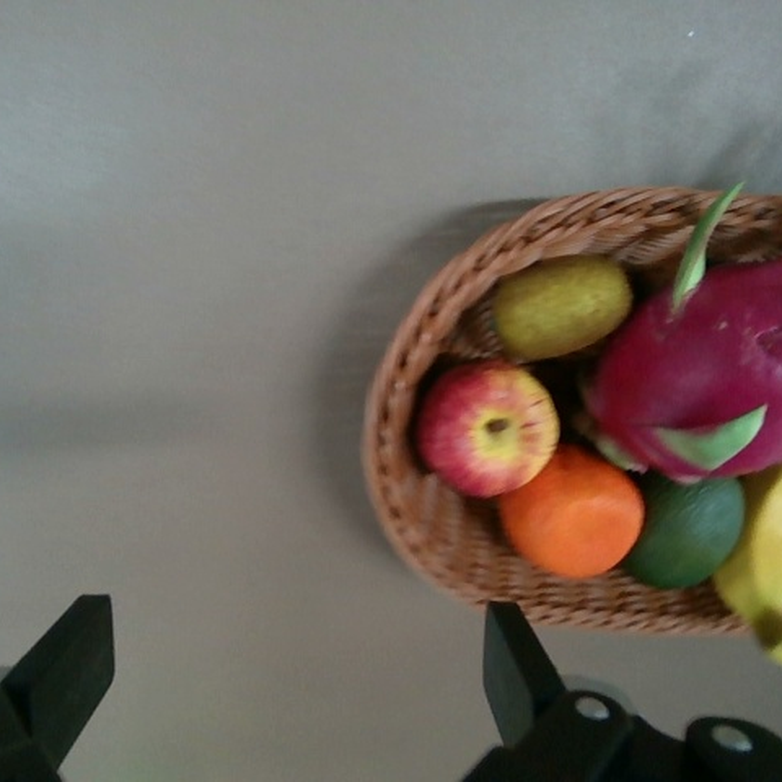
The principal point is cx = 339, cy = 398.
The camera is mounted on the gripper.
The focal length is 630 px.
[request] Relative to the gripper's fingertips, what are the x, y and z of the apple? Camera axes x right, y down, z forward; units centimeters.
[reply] (8.4, -5.2, 15.0)
